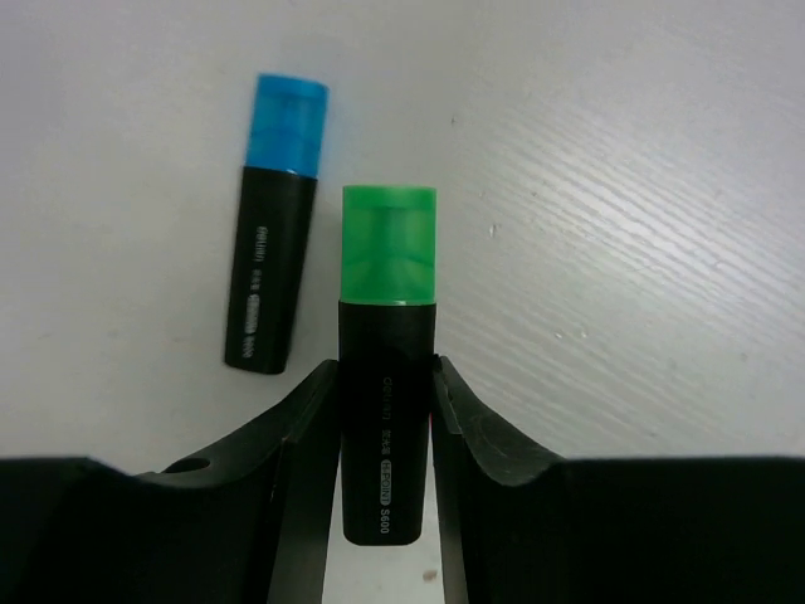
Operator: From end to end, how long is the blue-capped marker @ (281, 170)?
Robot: 10 cm.
